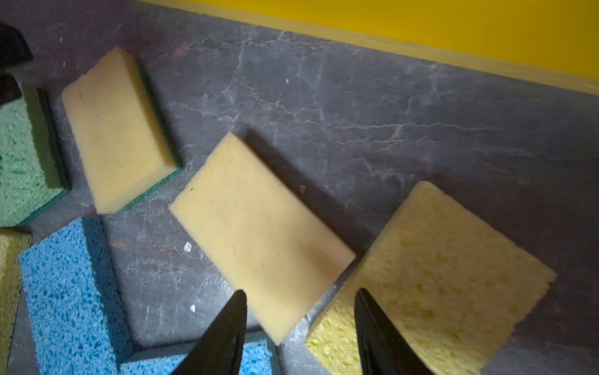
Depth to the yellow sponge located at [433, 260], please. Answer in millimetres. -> Approx. 124 millimetres.
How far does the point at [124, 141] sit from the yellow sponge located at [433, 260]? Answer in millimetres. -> Approx. 235 millimetres.
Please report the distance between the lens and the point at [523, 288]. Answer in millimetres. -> Approx. 115 millimetres.
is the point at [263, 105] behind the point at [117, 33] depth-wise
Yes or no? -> No.
